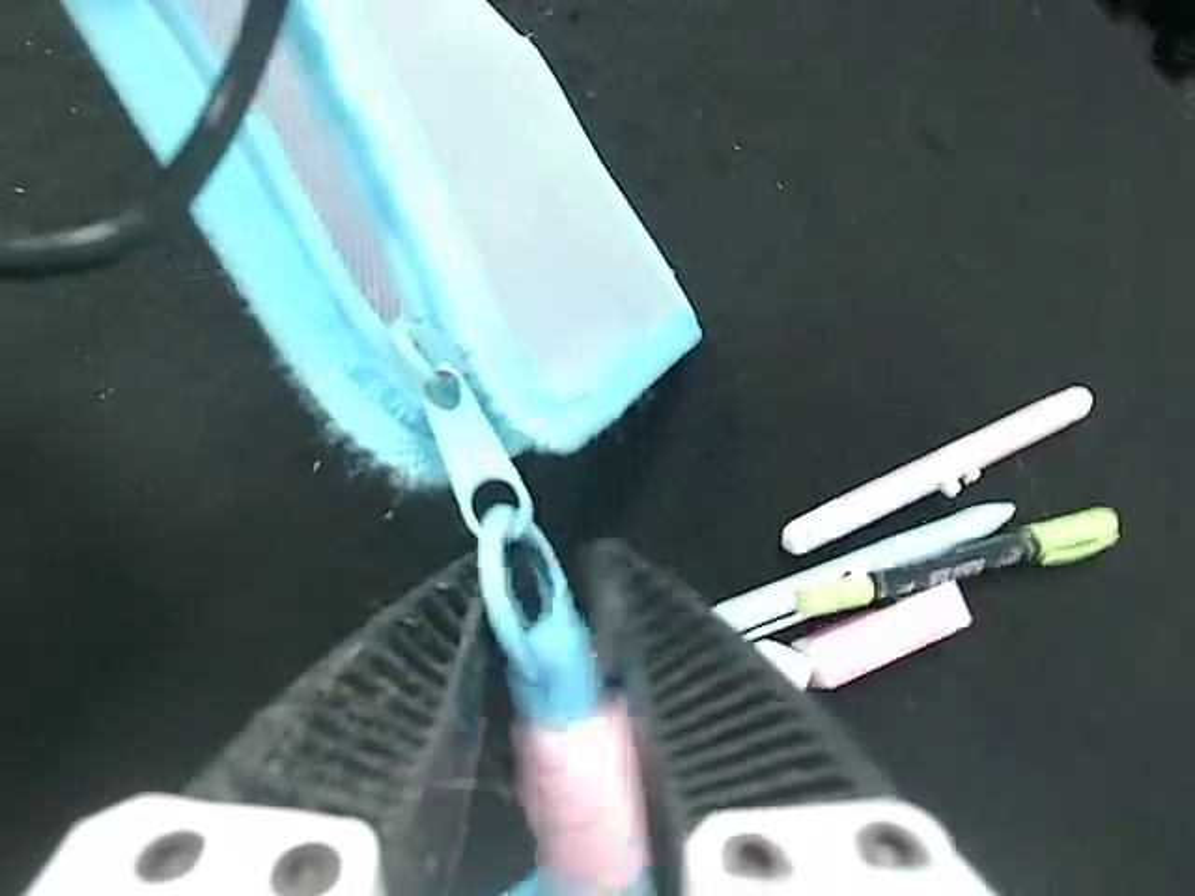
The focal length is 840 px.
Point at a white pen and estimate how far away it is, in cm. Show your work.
Pixel: (956, 465)
Endpoints: (930, 454), (950, 496)
Apparent size = sqrt((950 - 930)**2 + (496 - 454)**2) = 47 px
Physical size ~ 1.7 cm
Distance from the camera = focal length * physical size / apparent size = 840 * 1.7 / 47 = 30.4 cm
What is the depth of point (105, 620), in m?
0.237
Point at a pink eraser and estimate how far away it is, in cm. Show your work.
Pixel: (861, 644)
Endpoints: (874, 611), (894, 659)
Apparent size = sqrt((894 - 874)**2 + (659 - 611)**2) = 52 px
Physical size ~ 1.7 cm
Distance from the camera = focal length * physical size / apparent size = 840 * 1.7 / 52 = 27.5 cm
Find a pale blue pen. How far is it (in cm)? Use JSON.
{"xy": [760, 611], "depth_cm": 26.8}
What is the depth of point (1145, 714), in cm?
30.5
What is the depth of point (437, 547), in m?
0.259
